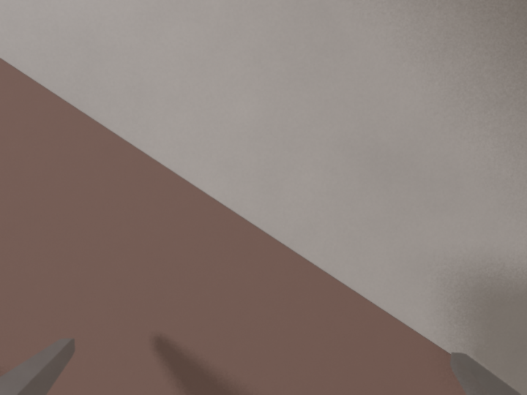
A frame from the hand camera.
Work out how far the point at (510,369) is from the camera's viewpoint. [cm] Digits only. 15.7
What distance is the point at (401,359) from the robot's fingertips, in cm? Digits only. 5.9
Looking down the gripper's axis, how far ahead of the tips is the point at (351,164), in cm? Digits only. 3.2
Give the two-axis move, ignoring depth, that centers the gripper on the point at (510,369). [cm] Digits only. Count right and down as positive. [8.3, 2.5]
